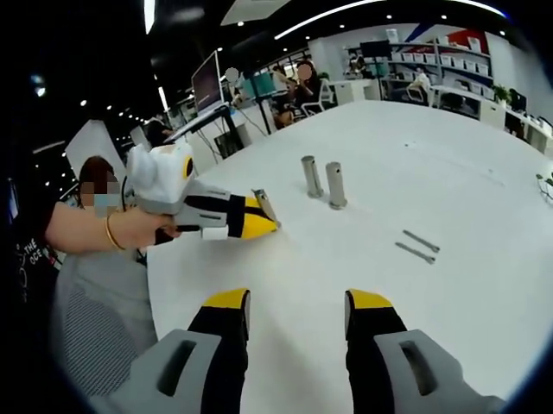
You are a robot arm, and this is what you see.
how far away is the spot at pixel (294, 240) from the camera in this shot 23.0 cm.
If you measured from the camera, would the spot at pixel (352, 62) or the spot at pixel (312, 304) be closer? The spot at pixel (312, 304).
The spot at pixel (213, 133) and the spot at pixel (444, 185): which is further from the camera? The spot at pixel (213, 133).
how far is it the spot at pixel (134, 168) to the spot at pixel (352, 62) 509.4 cm.
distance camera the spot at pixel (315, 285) 17.4 cm.
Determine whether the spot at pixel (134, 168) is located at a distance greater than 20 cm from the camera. No.
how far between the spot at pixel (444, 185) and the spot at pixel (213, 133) 208.1 cm.
